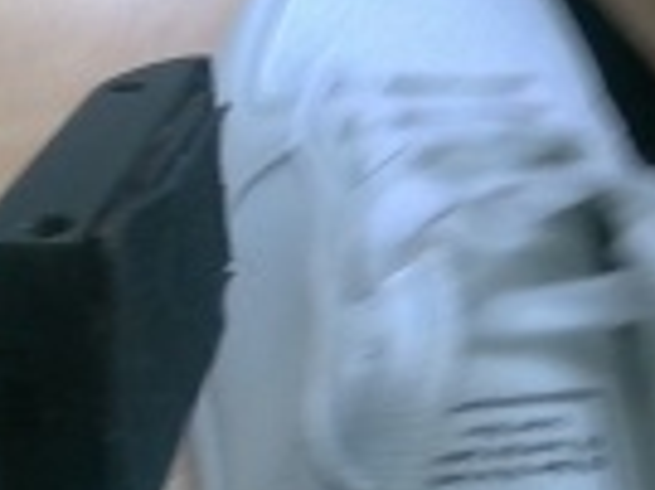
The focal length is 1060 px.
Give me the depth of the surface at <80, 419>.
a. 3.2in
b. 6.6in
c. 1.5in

a.

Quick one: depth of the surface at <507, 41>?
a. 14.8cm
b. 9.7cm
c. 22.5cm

c.

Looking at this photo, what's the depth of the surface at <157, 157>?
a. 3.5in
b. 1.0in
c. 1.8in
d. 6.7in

a.

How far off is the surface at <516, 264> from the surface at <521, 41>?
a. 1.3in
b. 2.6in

b.

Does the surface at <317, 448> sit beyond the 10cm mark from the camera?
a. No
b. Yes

b.

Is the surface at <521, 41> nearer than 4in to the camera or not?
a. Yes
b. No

b.

